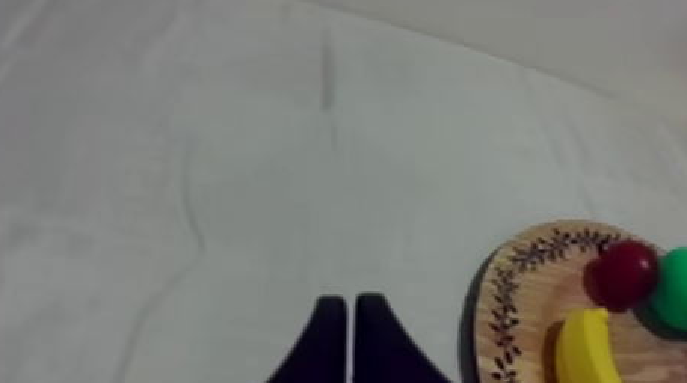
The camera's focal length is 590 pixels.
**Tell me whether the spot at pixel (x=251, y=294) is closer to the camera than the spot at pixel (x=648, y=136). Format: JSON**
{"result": true}

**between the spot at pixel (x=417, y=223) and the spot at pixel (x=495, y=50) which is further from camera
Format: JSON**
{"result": "spot at pixel (x=495, y=50)"}

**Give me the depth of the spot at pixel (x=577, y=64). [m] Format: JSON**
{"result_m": 0.686}

